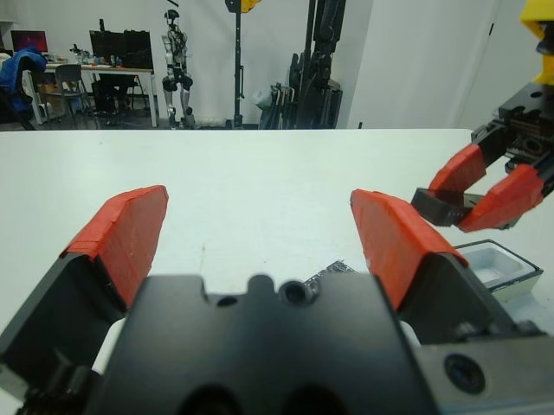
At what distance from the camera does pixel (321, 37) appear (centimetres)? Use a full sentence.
In this image, the depth of pixel (321, 37) is roughly 147.7 centimetres.

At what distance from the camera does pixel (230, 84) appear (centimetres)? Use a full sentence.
In this image, the depth of pixel (230, 84) is roughly 236.5 centimetres.

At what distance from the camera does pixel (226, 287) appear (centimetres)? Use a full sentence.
In this image, the depth of pixel (226, 287) is roughly 19.9 centimetres.

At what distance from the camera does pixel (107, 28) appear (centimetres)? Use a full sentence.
In this image, the depth of pixel (107, 28) is roughly 240.3 centimetres.

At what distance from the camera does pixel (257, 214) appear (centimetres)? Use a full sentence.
In this image, the depth of pixel (257, 214) is roughly 29.4 centimetres.

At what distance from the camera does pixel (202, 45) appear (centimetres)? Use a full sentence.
In this image, the depth of pixel (202, 45) is roughly 217.9 centimetres.

